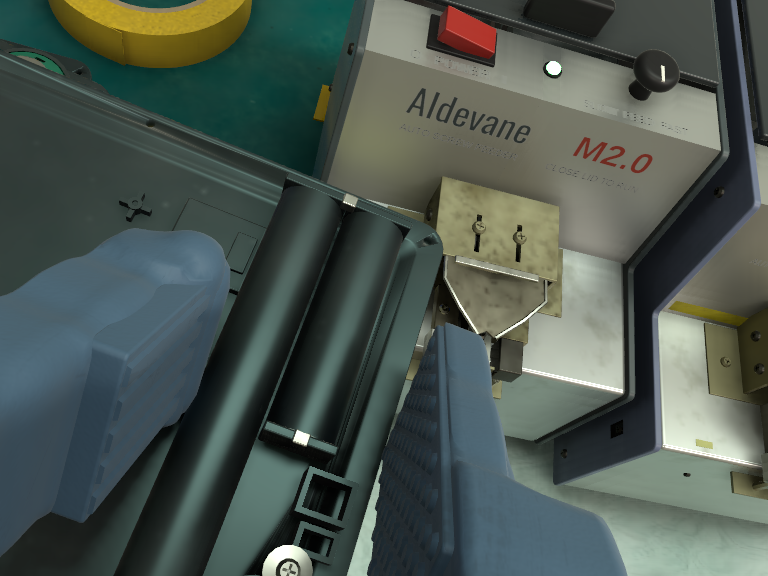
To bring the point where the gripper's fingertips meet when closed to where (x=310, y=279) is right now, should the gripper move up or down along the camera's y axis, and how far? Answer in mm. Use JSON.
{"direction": "up", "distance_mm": 22}

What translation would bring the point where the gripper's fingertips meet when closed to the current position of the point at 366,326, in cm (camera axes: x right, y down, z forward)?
(-0.8, -1.2, 0.6)

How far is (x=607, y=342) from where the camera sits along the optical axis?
281mm

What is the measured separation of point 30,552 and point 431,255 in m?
0.100

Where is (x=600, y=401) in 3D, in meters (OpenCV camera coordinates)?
(0.086, 0.045, 0.283)

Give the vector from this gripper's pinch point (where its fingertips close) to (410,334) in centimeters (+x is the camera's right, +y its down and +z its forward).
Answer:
(0.1, -1.0, 1.4)

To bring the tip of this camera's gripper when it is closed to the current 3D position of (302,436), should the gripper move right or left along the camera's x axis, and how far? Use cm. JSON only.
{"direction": "left", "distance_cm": 2.0}

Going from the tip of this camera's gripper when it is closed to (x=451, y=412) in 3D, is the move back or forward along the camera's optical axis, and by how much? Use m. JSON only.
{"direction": "back", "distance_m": 0.041}

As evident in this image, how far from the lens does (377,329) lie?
6.20 inches

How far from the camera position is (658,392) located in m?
0.276

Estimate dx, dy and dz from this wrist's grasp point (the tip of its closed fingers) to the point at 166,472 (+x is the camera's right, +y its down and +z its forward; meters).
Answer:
(-0.044, 0.013, -0.015)

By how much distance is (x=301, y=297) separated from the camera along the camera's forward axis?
0.148 m

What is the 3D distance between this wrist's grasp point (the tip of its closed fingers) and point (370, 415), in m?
0.011

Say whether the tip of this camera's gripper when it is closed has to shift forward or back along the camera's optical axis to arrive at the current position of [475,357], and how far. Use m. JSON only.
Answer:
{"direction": "back", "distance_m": 0.018}

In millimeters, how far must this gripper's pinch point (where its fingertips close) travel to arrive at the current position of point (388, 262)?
29

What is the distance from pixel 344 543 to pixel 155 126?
9.9 cm

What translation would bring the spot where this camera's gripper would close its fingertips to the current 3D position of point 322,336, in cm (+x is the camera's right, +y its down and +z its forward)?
(-1.7, -1.0, 0.1)

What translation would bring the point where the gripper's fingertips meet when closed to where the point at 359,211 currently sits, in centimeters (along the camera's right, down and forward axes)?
(-1.0, -3.7, 1.5)

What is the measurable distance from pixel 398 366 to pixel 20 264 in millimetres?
80

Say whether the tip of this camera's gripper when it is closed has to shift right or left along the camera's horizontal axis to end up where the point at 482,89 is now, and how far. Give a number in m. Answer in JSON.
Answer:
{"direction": "right", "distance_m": 0.028}
